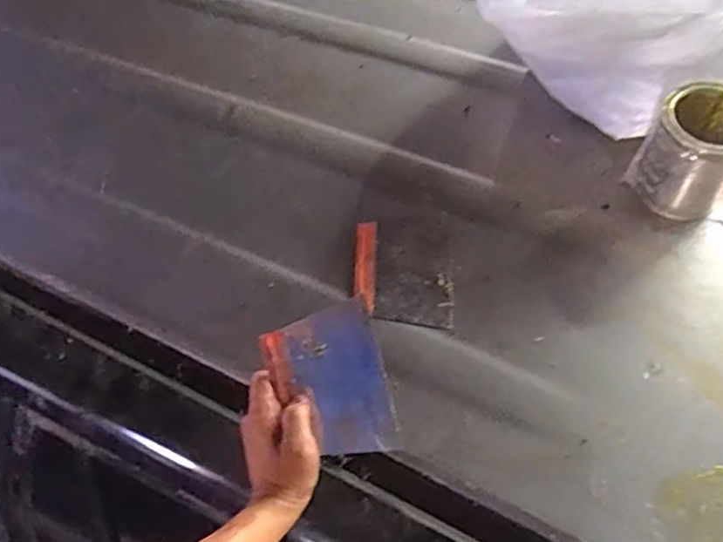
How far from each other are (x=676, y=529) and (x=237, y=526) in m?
0.37

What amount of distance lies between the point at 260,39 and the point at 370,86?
22.1 cm

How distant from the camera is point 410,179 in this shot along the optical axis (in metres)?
0.72

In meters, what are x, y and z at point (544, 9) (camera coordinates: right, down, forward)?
(0.195, -0.279, 0.653)

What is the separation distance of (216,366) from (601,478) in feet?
1.32

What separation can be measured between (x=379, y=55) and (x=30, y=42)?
0.61m

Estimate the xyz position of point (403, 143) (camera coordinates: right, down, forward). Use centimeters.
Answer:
(5.1, -15.4, 75.1)

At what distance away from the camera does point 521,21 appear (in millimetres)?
679

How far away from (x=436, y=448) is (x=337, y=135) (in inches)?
15.70

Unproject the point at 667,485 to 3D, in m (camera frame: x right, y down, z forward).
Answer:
(0.271, 0.190, 0.536)

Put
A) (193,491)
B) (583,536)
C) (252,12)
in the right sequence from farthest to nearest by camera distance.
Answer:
(252,12) → (193,491) → (583,536)

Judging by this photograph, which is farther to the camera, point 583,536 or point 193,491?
point 193,491

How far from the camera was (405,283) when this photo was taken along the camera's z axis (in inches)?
26.56

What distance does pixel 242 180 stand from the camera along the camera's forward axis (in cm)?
79.6

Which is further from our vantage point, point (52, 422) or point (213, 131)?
point (213, 131)

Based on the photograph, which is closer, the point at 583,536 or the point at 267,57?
the point at 583,536

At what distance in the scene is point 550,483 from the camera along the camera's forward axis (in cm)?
55.4

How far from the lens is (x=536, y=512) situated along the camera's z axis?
548mm

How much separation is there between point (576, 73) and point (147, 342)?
1.847 ft

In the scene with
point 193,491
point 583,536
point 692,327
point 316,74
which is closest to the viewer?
point 583,536

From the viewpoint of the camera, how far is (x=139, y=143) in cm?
86.0

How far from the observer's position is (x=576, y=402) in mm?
585

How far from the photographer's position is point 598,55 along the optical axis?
0.66m
